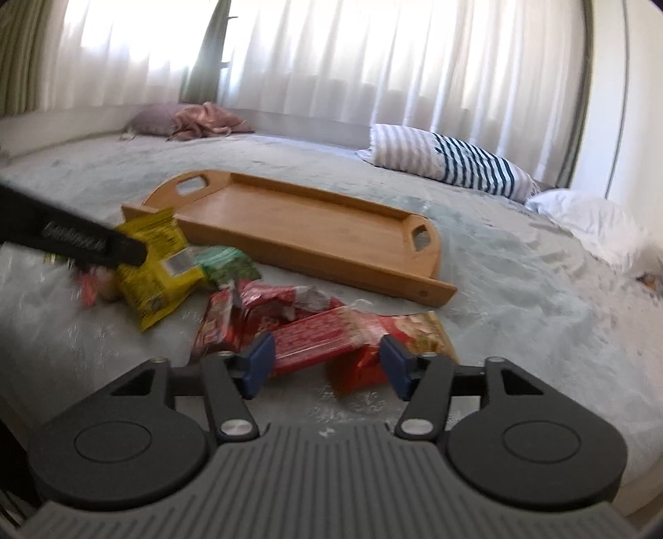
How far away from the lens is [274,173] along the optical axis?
2.166ft

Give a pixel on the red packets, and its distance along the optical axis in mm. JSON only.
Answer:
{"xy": [314, 339], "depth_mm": 170}

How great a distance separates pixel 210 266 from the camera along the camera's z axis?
0.22m

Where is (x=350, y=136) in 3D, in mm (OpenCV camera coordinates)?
(126, -733, 1664)

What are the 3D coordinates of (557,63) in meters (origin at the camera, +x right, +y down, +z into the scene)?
(1.410, -1.240, 1.193)

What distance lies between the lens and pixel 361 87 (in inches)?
60.33

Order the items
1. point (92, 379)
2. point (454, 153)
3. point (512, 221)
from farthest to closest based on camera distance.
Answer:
point (454, 153), point (512, 221), point (92, 379)

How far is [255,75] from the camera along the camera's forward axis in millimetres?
1573

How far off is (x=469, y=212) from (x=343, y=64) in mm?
1251

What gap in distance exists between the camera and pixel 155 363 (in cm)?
7.8

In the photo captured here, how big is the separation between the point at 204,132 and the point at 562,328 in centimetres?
131.4

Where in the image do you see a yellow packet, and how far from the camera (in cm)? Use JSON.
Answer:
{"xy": [153, 270], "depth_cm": 19.6}

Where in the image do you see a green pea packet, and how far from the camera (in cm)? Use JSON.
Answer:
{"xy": [228, 265], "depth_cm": 23.2}

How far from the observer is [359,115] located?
1.60 metres

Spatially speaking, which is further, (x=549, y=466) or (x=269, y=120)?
(x=269, y=120)

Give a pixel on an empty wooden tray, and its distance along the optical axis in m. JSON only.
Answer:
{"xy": [314, 232], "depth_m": 0.374}

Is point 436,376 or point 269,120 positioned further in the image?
point 269,120

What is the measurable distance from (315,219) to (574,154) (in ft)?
6.12

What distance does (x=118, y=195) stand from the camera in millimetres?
370

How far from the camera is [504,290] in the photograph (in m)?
0.33

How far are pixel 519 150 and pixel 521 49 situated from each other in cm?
64.9
